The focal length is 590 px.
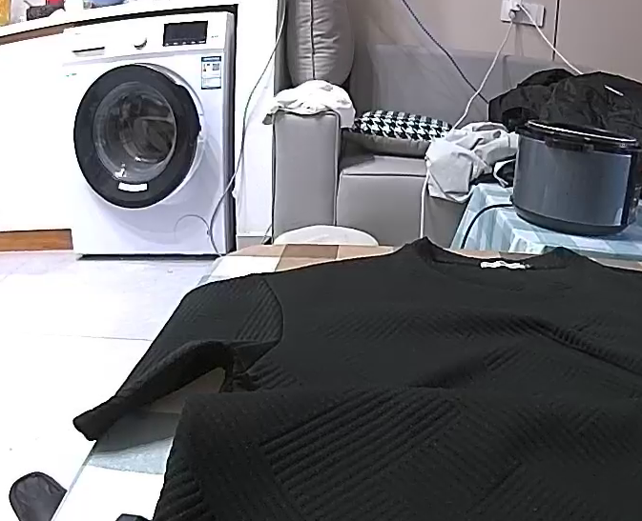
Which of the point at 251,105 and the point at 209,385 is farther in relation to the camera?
the point at 251,105

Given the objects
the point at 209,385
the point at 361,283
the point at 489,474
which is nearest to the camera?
the point at 489,474

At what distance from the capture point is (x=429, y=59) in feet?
9.387

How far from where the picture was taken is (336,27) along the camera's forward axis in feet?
8.536

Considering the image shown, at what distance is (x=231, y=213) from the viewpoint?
8.307 ft

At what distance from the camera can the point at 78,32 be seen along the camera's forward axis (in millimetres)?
2382

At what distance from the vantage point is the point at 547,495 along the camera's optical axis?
0.391m

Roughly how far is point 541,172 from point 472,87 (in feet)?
5.042

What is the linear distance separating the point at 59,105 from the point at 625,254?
237.9 cm

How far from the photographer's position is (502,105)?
7.920 ft

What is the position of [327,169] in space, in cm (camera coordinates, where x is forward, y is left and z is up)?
(219.1, -2.0, 34.1)

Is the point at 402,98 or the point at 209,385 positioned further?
the point at 402,98

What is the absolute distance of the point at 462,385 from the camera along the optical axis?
1.885ft

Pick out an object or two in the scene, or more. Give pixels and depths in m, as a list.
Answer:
- black textured T-shirt [502,440]: 0.437 m

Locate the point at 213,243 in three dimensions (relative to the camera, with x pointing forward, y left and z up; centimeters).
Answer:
(253.6, 46.5, 8.1)

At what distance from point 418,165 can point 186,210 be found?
38.94 inches

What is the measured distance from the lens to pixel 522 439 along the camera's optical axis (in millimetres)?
440

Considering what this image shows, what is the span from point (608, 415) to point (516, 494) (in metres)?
0.130
